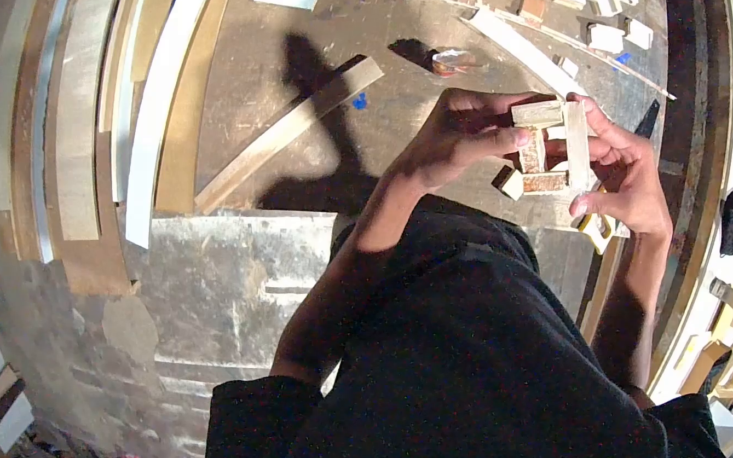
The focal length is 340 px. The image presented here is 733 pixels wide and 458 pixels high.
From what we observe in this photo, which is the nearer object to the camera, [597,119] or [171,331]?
[597,119]

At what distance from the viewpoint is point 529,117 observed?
0.787 feet

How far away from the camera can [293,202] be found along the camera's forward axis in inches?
22.97

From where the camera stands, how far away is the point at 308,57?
1.705ft

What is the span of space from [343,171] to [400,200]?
0.945 ft

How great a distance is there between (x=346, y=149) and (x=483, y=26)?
0.336 meters

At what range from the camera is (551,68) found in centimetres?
52.6

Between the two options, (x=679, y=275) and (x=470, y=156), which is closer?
(x=470, y=156)

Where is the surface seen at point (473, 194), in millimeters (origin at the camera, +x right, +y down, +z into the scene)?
(192, -64, 588)

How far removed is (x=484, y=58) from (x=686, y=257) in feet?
3.366

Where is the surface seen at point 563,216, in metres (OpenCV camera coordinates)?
(0.399, -0.030, 0.608)

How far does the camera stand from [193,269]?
1.306m

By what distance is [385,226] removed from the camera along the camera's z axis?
0.313 metres

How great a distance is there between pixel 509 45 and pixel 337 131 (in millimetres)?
350

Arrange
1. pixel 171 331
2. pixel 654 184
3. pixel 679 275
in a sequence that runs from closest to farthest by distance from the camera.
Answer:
pixel 654 184 → pixel 679 275 → pixel 171 331

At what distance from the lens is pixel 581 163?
22.3 cm

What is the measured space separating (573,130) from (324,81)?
1.389 feet

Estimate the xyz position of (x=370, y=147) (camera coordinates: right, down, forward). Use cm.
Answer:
(0.4, -13.8, 56.4)

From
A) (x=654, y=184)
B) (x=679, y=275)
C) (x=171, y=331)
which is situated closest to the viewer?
(x=654, y=184)

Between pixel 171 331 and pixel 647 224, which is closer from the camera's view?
pixel 647 224

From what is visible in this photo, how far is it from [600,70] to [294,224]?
1.142 meters

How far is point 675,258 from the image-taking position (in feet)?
2.828

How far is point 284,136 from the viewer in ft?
1.790
